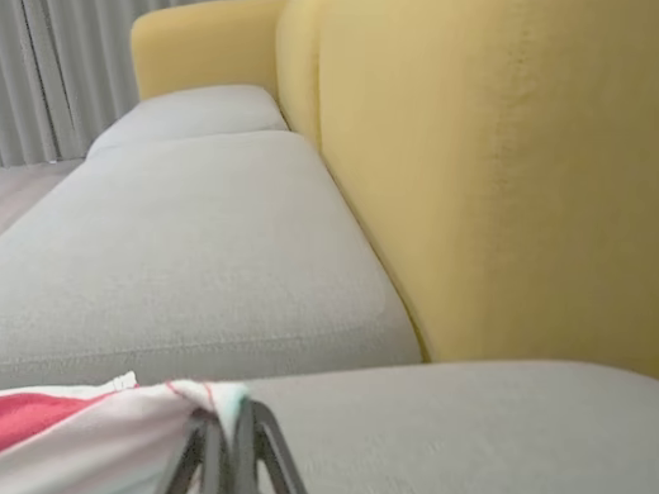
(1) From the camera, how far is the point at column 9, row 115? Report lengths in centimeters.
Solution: 340.3 cm, roughly.
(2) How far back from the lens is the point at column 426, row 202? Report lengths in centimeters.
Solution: Looks like 64.4 cm.
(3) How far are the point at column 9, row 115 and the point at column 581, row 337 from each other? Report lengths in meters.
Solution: That's roughly 3.555 m.
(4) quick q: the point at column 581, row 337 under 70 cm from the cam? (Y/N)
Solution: Y.
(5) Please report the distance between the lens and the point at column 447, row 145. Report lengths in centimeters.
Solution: Approximately 58.5 cm.
